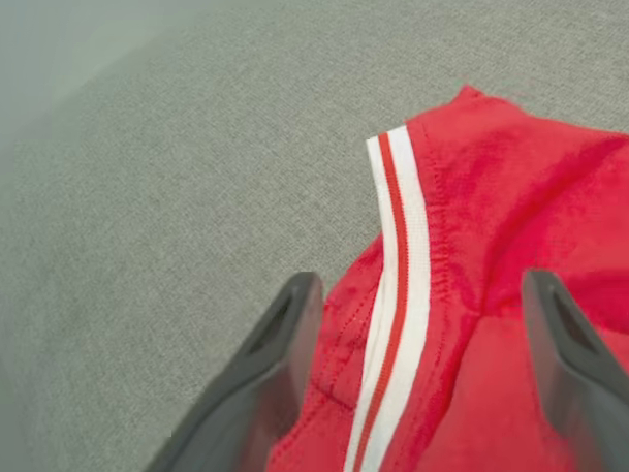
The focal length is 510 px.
<question>From the viewpoint of this shot, is the spot at x=46, y=371 under 0.4 m away?</question>
<answer>Yes</answer>
<question>Which of the spot at x=544, y=220 or the spot at x=244, y=146 is the shorter distance from the camera?</question>
<answer>It's the spot at x=544, y=220.</answer>
<question>What's the length of the vector from the spot at x=244, y=146 to the spot at x=46, y=371?</question>
<answer>Around 0.151 m.</answer>
<question>How much greater is the camera distance to the spot at x=290, y=73 than to the spot at x=132, y=397?</question>
<answer>That's about 0.097 m.</answer>
<question>How far is it from the spot at x=256, y=179 over to the spot at x=544, y=220?</question>
<answer>Best guess: 0.161 m.</answer>
<question>distance camera the spot at x=535, y=252</question>
<answer>It's about 0.148 m away.</answer>
<question>distance the spot at x=535, y=252 and the spot at x=132, y=397</question>
<answer>Just about 0.178 m.</answer>
